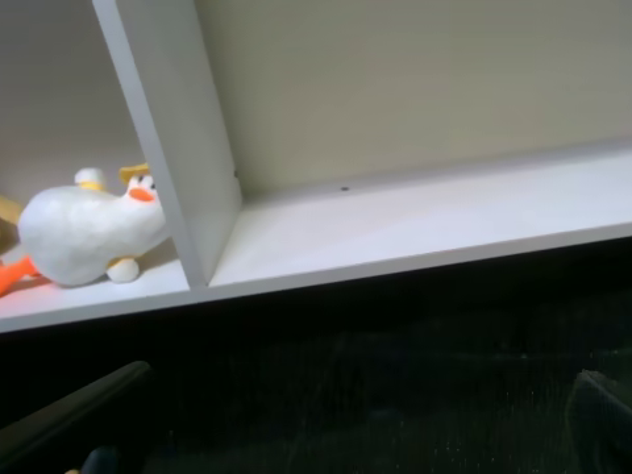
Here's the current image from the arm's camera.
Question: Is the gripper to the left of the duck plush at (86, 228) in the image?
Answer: nope

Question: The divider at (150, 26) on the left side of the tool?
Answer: yep

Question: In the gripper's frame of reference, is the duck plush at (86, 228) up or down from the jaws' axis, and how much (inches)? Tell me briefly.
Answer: It's 2.3 inches down in the gripper's frame.

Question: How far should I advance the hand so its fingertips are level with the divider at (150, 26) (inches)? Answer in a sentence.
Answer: Looking down the gripper's axis, the fingertips are behind the divider at (150, 26) by 8.6 inches.

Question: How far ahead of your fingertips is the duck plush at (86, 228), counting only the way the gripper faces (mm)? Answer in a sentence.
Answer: Only counting the approach direction, the duck plush at (86, 228) is forward of the fingertip plane by 190 millimeters.

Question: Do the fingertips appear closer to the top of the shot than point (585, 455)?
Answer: Yep.

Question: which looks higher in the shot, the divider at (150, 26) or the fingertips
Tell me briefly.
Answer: In the shot, the divider at (150, 26) appears higher than the fingertips.

